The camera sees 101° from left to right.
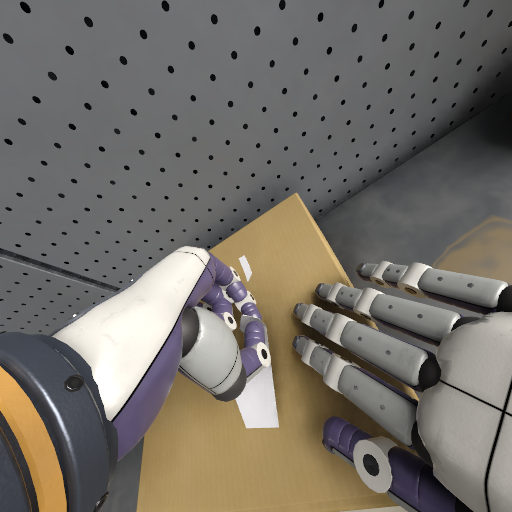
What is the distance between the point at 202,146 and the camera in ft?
0.747

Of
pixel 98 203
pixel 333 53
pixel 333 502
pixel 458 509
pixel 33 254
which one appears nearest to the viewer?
pixel 458 509

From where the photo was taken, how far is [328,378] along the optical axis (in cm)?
11.5

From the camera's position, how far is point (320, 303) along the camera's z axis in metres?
0.170

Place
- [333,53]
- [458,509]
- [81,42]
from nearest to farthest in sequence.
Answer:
[458,509]
[81,42]
[333,53]

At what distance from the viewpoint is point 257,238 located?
247 millimetres

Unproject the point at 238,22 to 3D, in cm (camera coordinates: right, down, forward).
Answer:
(-1.4, -18.8, 16.8)

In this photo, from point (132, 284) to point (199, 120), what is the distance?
18.7cm

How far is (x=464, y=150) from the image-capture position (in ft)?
0.852

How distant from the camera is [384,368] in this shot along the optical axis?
0.094 meters

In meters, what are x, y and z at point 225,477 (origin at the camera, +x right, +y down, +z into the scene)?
(-0.022, 0.160, 0.152)

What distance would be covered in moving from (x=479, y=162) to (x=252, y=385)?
1.138 feet

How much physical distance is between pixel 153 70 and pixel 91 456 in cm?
24.4

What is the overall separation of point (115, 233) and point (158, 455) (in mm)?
249

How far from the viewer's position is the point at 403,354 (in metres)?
0.090

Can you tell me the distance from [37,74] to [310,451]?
1.095 feet

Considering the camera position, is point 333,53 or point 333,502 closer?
point 333,502

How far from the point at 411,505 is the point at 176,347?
10.6cm

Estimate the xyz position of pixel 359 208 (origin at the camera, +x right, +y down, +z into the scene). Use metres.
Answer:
(0.151, -0.069, 0.305)

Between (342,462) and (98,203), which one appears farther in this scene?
(98,203)

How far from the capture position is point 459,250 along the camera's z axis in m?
0.217

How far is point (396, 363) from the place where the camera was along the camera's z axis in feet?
0.295

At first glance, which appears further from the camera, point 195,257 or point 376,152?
point 376,152
